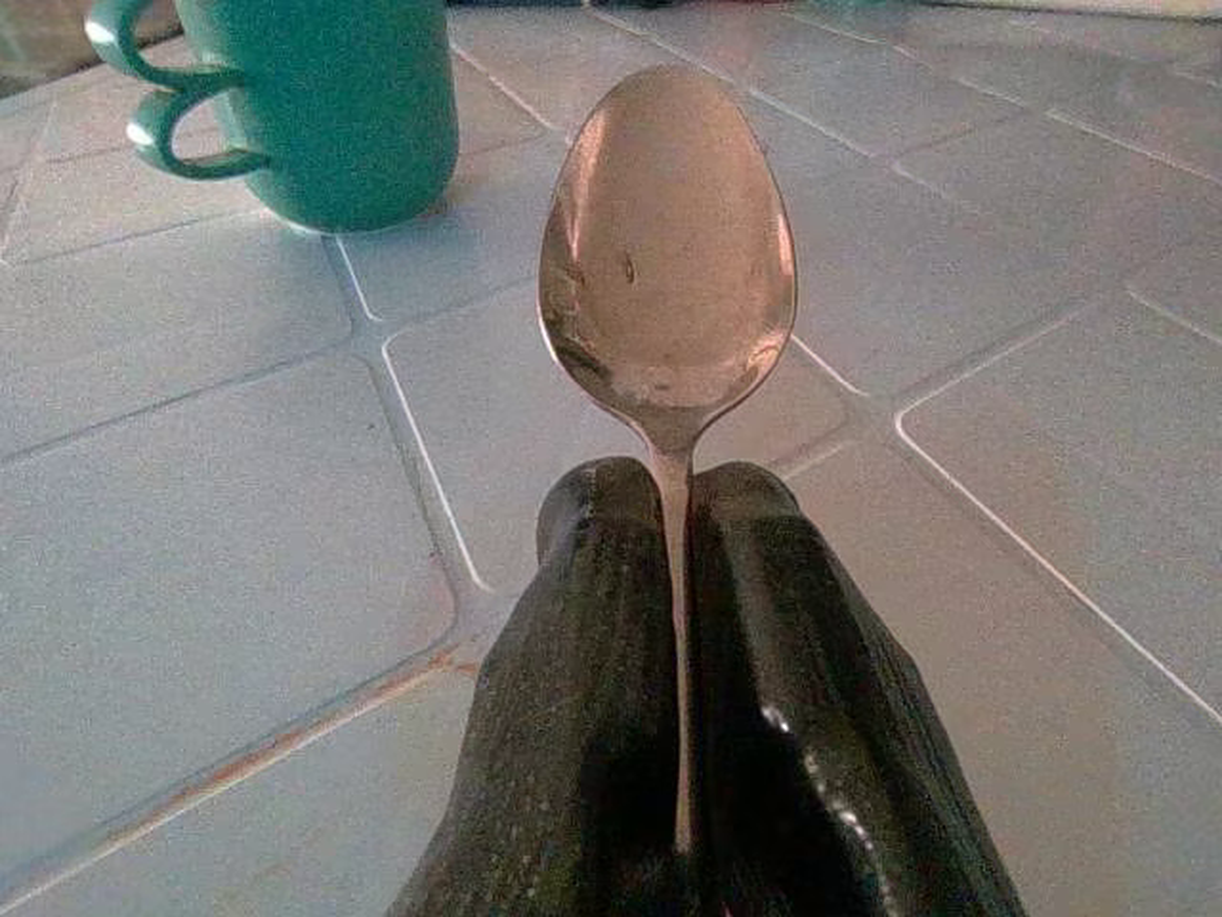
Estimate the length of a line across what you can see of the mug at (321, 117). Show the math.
Physical size ≈ 9.3 cm
Edges: (130, 117), (455, 117)
Size in pixels = 455 - 130 = 325 px
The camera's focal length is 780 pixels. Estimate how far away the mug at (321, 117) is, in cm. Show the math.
Depth = focal length * physical size / size in pixels = 780 * 9.3 / 325 = 22.3 cm
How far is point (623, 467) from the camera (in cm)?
9.4
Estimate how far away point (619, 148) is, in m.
0.12
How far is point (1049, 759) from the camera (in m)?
0.11
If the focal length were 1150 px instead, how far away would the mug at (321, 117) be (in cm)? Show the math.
Depth = focal length * physical size / size in pixels = 1150 * 9.3 / 325 = 32.9 cm
